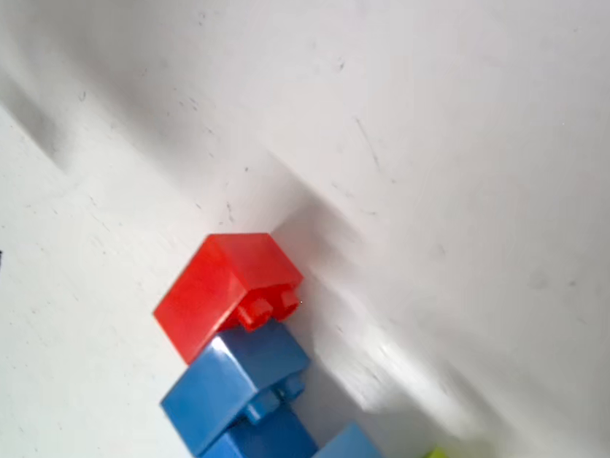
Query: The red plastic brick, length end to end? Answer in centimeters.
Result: 4
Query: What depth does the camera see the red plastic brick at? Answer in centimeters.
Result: 13
